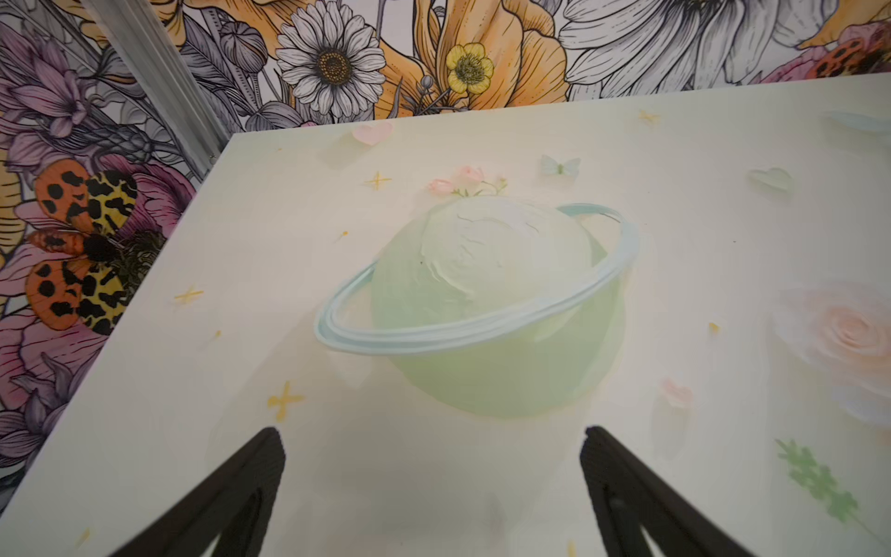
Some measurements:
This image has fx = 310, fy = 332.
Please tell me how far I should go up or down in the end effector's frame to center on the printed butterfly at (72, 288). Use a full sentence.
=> For the arm to point straight at the printed butterfly at (72, 288), its up/down shift in the end effector's frame is 3.8 cm down.
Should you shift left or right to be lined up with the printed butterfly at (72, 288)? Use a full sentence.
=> With respect to the fingers, the printed butterfly at (72, 288) is located on the left.
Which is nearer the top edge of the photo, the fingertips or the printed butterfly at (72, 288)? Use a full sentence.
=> The printed butterfly at (72, 288) is nearer the top of the photo than the fingertips.
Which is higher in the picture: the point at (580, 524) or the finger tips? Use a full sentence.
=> In the picture, the finger tips appear higher than the point at (580, 524).
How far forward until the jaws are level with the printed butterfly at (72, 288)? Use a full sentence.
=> Along where the gripper points, the separation between its tips and the printed butterfly at (72, 288) is 15.4 cm.
